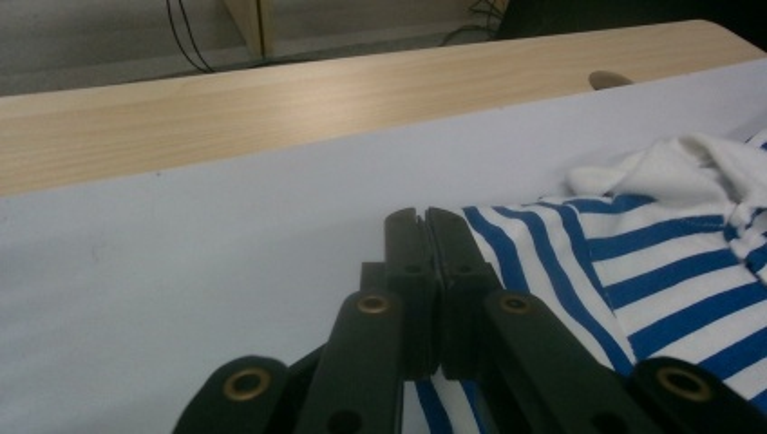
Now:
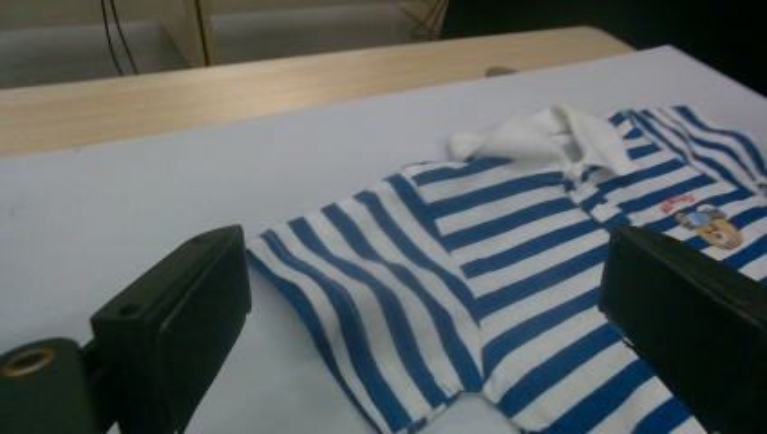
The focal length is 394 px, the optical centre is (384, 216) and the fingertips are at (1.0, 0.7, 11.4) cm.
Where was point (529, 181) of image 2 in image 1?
[681, 225]
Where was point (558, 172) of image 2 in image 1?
[717, 216]
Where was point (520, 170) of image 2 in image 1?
[667, 211]
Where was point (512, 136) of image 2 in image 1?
[661, 171]
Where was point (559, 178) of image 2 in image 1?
[719, 223]
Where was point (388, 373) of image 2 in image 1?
out of view
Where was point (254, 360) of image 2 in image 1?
out of view
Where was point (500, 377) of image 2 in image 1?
out of view
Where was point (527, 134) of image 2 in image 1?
[678, 169]
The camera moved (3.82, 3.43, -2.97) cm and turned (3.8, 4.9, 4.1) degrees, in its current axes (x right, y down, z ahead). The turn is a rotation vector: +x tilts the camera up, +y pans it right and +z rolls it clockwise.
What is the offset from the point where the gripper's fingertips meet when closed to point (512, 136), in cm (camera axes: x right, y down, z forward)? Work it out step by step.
Same point in image 1: (661, 171)
Lens distortion: small
With the camera's turn undone = (661, 171) rotated by (-3.8, -4.9, -4.1) degrees = (609, 182)
Disparity in x = 609 - 512 = 97 px
Pixels from centre = 609 - 384 = 225 px
Depth = (focal length * move right - pixels from centre * move ahead) / disparity = (394 * 3.82 - 225 * (-2.97)) / 97 = (1505.08 - (-668.25)) / 97 = 2173.33 / 97 = 22.4 cm
Right of the camera = (x - centre x) * depth / focal length = (512 - 384) * 22.4 / 394 = 7.3 cm
Down from the camera = (y - centre y) * depth / focal length = (136 - 216) * 22.4 / 394 = -4.5 cm
Offset = (right, down, depth) - fingertips = (7.3, -4.5, 22.4) - (1.0, 0.7, 11.4) = (6.3, -5.2, 11.0) cm
Would closing now pinch that exact spot? no
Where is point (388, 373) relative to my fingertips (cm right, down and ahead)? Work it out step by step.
Same point in image 1: out of view, so can't triangulate
Depth ~ 15.6 cm
Right of the camera = (x - centre x) * depth / focal length = (388 - 384) * 15.6 / 394 = 0.2 cm
Down from the camera = (y - centre y) * depth / focal length = (373 - 216) * 15.6 / 394 = 6.2 cm
Offset = (right, down, depth) - fingertips = (0.2, 6.2, 15.6) - (1.0, 0.7, 11.4) = (-0.8, 5.5, 4.2) cm
Would closing now pinch that exact spot? no
